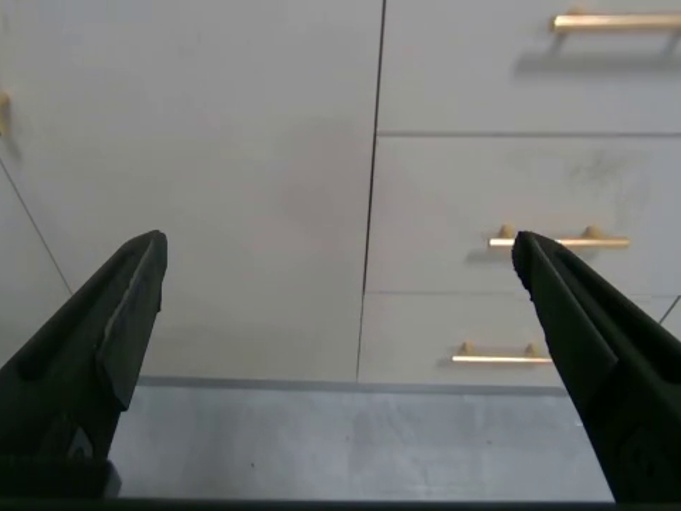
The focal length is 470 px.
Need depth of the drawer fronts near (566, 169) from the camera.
About 47.3 cm

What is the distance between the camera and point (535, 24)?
About 37.4 cm

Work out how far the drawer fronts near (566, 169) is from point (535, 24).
About 15.5 cm

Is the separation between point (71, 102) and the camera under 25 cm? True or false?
False

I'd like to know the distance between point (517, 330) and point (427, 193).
About 28.8 cm

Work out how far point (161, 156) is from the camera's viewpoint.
About 45.7 cm

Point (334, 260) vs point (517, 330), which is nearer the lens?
Point (334, 260)

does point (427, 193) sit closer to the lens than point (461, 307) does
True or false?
True

